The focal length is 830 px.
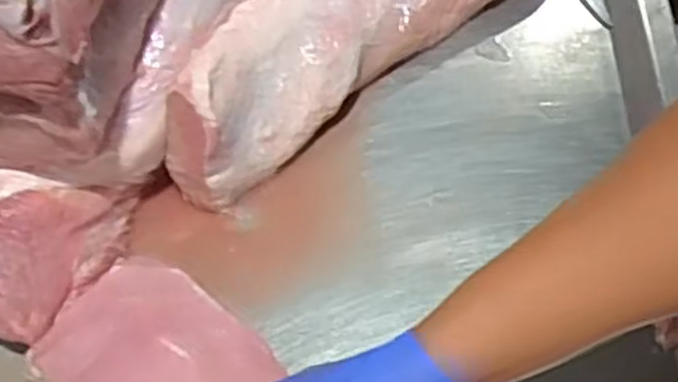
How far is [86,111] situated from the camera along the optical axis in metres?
0.570

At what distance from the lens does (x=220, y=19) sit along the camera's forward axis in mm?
653

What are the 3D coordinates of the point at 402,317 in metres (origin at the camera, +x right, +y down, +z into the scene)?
(0.045, 0.090, 0.587)

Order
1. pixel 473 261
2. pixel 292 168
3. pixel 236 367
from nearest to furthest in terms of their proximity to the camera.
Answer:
pixel 236 367 → pixel 473 261 → pixel 292 168

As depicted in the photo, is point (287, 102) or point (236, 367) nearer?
point (236, 367)

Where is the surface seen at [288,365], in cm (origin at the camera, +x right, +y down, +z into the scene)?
(-3.3, 11.9, 57.5)

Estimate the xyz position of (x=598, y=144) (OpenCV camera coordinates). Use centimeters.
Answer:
(20.5, -3.7, 63.7)

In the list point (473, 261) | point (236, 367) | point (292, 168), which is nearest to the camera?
point (236, 367)

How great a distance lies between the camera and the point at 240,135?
0.635m

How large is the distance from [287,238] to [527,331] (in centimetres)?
28.5

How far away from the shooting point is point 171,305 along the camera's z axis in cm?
56.9

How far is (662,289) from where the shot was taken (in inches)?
14.29

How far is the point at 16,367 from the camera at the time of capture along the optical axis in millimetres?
597

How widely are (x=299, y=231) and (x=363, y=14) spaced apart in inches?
7.52

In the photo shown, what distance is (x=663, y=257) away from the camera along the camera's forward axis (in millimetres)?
359

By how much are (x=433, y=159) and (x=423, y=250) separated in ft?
0.272

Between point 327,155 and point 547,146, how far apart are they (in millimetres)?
176

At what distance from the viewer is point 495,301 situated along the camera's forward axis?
384mm

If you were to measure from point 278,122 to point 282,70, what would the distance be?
0.040 metres

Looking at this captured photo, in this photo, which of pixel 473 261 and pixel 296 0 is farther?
pixel 296 0

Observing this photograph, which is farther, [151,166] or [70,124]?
[151,166]

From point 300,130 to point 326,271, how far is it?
11.9cm

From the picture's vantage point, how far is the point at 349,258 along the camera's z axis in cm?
61.9
